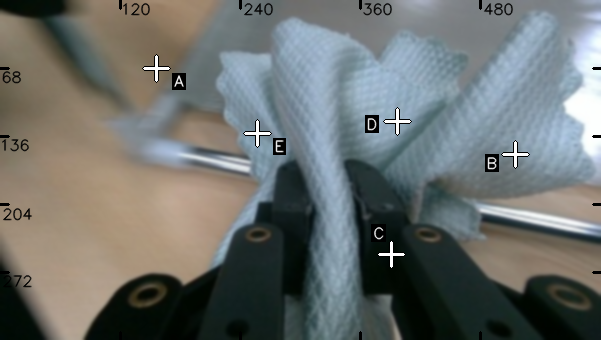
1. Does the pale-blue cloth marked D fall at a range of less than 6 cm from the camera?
No.
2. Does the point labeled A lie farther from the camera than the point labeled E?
Yes.
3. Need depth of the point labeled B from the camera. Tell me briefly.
I'd say 8.7 cm.
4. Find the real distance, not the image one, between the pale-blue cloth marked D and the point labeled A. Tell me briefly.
21.8 cm or so.
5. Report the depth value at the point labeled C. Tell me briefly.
It's about 7.2 cm away.
